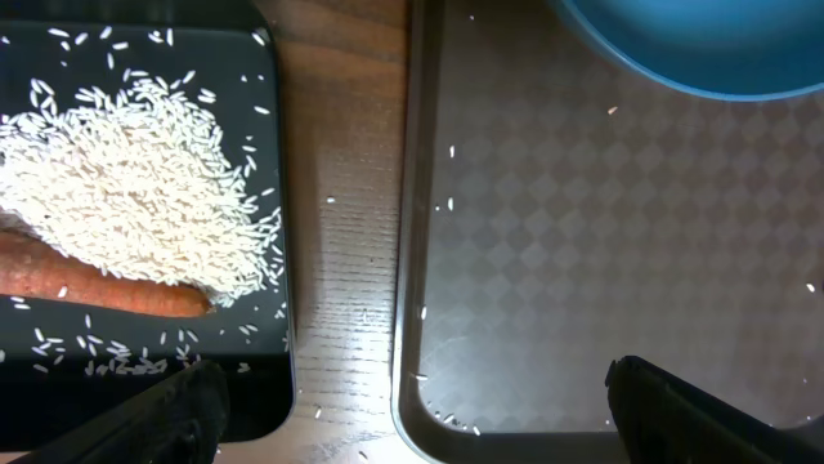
The arm's lateral step to align the jaws with the brown tray seen at x=580, y=258 is 0.087 metres right.
The fingertips would draw even with the brown tray seen at x=580, y=258 after a forward move of 0.121 metres.
The gripper's remaining advance to be level with the carrot stick seen at x=103, y=290 is 0.082 metres.
The approach depth from the fingertips to the black tray seen at x=264, y=348 is about 0.096 metres.
